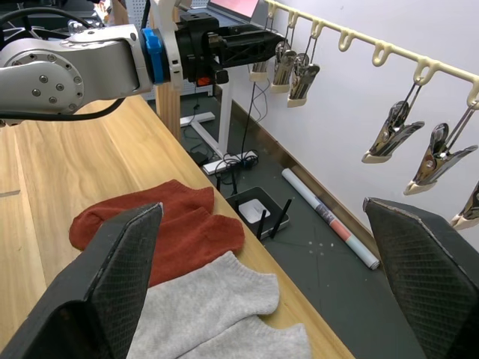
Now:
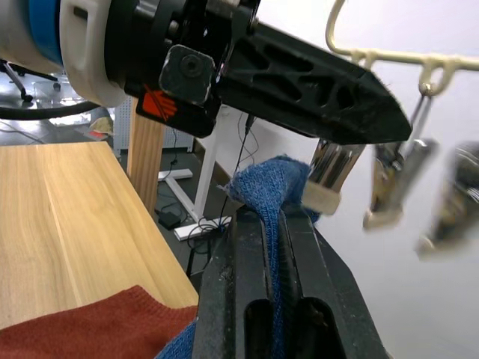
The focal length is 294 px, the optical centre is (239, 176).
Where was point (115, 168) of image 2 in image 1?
[149, 112]
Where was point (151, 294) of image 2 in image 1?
[182, 183]
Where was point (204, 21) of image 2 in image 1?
moved
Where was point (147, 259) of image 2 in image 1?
[178, 166]
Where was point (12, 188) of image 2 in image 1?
[84, 131]
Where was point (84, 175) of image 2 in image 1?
[128, 118]
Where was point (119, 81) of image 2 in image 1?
moved
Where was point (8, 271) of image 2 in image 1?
[98, 176]
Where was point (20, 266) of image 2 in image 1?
[104, 173]
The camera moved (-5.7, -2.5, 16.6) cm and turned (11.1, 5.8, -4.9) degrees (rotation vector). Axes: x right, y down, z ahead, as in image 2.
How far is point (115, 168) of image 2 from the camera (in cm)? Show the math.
Same point in image 1: (149, 112)
Lens distortion: small
Corrected for the turn = (149, 112) rotated by (-11.1, -5.8, 4.9) degrees = (122, 160)
Parallax in y = 160 - 168 = -8 px, too small to triangulate
Depth by eye: about 47.9 cm
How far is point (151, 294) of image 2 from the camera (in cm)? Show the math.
Same point in image 1: (182, 183)
Lens distortion: small
Corrected for the turn = (182, 183) rotated by (-11.1, -5.8, 4.9) degrees = (146, 235)
Parallax in y = 235 - 294 = -59 px
Pixels from centre = 235 - 176 = 59 px
Depth = (focal length * move down - pixels from centre * move ahead) / parallax = (294 * (-2.5) - 59 * 16.6) / (-59) = (-735 - 979.4) / (-59) = -1714.4 / (-59) = 29.1 cm
